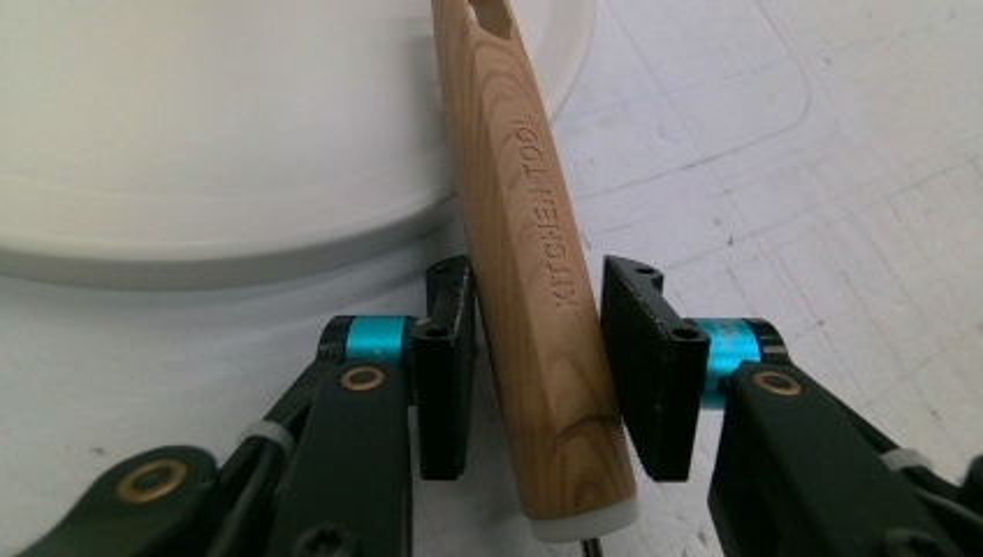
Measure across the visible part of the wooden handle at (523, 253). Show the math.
True size ≈ 1.9 cm
Edge pixels: (473, 265), (577, 242)
Apparent size = √((577 − 473)² + (265 − 242)²) = 107 px
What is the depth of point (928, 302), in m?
0.157
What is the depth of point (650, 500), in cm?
10.8
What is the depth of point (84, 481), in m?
0.082
